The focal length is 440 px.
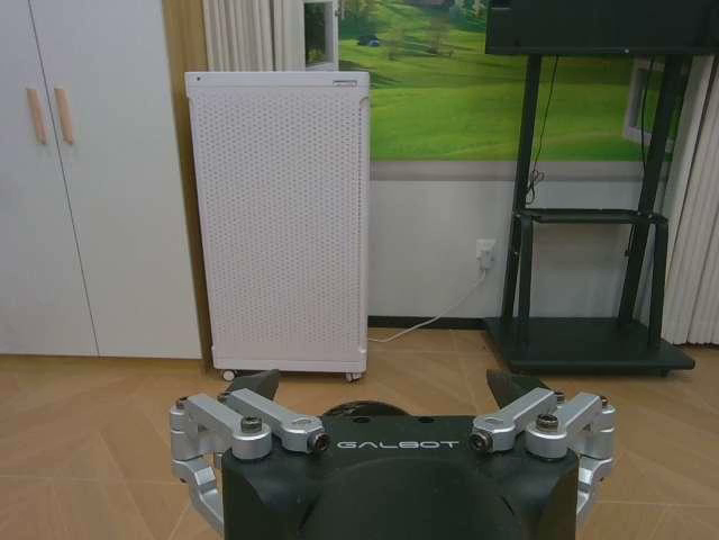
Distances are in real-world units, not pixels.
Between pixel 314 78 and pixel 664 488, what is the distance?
4.917ft

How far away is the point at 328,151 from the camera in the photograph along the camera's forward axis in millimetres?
1364

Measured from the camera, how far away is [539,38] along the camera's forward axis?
147.4cm

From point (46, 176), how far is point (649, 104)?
223.8cm

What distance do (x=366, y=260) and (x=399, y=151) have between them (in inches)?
24.20

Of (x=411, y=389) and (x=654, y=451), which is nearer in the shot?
(x=654, y=451)

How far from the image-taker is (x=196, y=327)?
5.253 ft

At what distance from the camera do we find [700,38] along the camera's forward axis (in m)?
1.471

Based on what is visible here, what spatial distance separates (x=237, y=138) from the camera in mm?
1364

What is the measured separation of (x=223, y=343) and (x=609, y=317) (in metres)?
1.685

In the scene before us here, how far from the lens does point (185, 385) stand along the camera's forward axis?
162.2 centimetres

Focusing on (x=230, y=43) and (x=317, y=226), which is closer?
(x=317, y=226)

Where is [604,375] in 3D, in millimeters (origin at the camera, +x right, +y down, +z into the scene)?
(941, 379, 1694)

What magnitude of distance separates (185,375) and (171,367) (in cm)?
7.8

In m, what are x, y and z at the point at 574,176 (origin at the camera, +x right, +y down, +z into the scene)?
(0.900, -0.424, 1.852)

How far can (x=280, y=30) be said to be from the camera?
1.594 m

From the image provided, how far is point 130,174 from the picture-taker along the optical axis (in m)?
1.438

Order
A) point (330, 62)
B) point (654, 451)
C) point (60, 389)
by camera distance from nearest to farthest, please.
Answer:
point (654, 451) < point (60, 389) < point (330, 62)

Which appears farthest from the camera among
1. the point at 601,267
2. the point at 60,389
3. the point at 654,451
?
the point at 601,267

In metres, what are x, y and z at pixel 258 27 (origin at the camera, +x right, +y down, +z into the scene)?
(-0.368, -0.900, 1.587)

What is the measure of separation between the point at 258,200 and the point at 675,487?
1.446 metres

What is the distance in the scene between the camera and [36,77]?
135.3 centimetres

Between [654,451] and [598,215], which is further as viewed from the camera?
[598,215]
